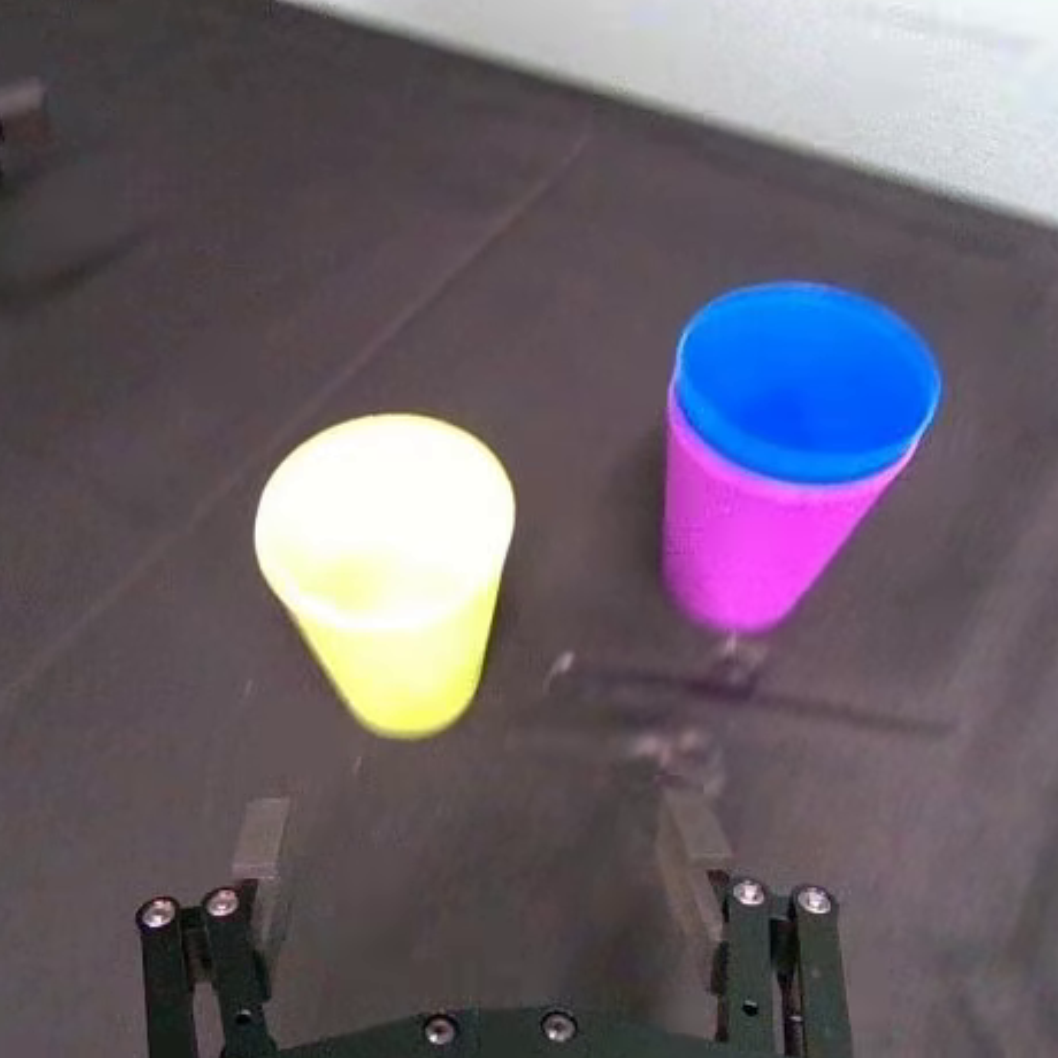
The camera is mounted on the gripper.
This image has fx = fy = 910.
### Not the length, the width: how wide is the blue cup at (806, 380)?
My estimate is 63 mm.

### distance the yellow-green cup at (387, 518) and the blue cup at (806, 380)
Around 129 mm, point to point.

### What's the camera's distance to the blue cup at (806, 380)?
The blue cup at (806, 380) sits about 264 mm away.

